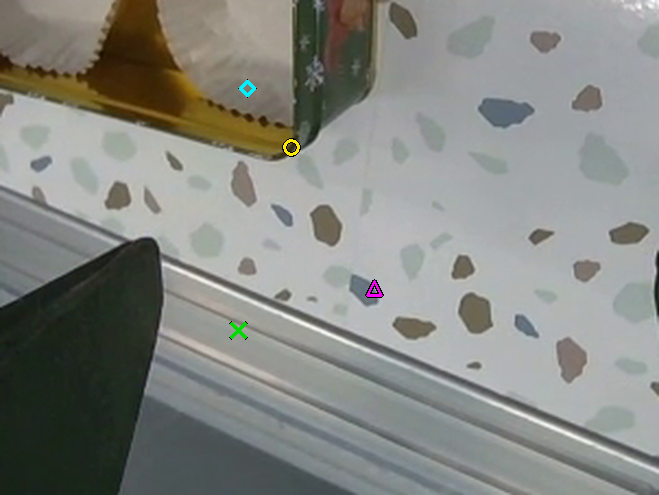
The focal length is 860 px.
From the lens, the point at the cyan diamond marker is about 12.6 inches away.
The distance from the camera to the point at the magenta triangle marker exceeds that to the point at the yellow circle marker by 3.3 inches.
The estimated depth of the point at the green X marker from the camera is 16.2 inches.
